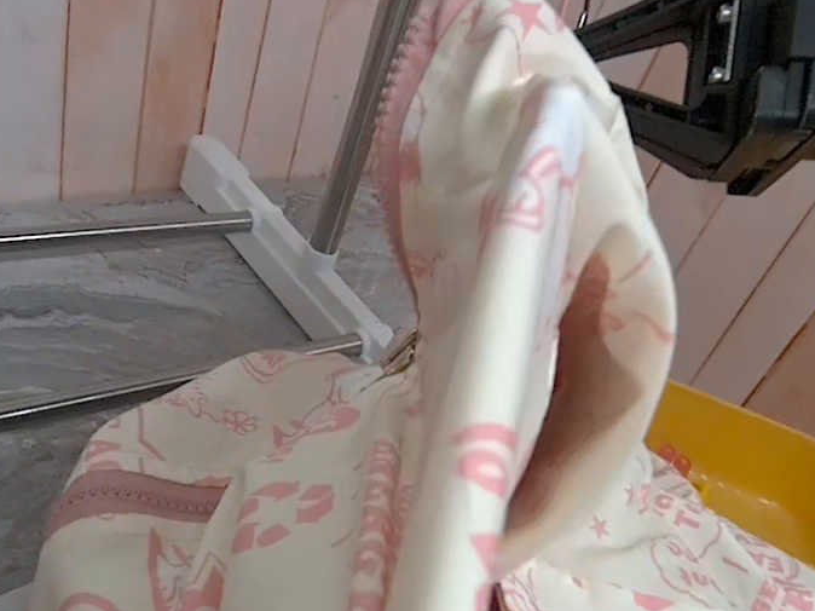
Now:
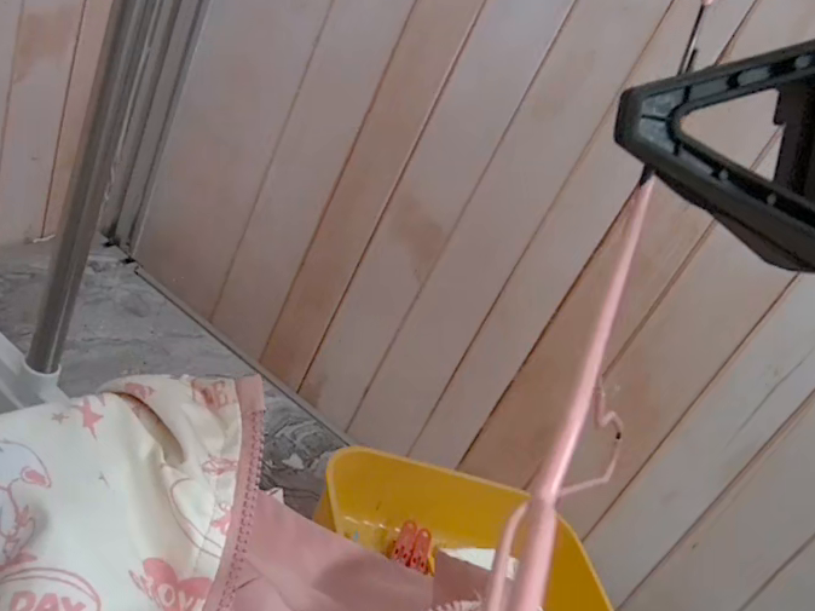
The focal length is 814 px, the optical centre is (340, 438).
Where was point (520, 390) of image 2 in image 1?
[813, 334]
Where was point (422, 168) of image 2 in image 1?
hidden
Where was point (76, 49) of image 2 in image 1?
out of view
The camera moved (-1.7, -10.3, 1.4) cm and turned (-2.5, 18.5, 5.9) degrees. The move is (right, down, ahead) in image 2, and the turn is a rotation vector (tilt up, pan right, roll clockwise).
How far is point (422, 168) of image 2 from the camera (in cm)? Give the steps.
Match in image 1: hidden, so can't triangulate
Estimated depth: about 74.1 cm
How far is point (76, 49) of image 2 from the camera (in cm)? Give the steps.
Match in image 1: out of view, so can't triangulate
Estimated depth: about 72.1 cm
